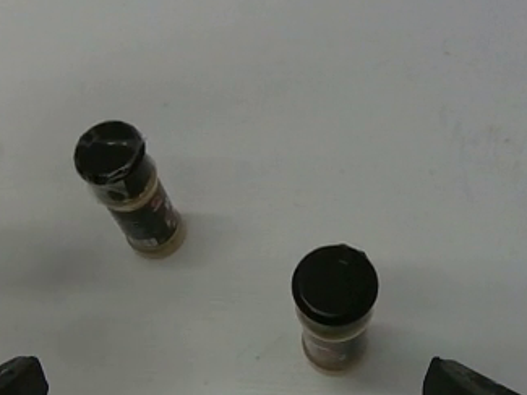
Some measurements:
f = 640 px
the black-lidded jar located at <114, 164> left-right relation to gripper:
left
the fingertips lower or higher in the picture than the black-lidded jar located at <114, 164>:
lower
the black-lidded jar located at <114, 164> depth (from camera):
34.3 centimeters
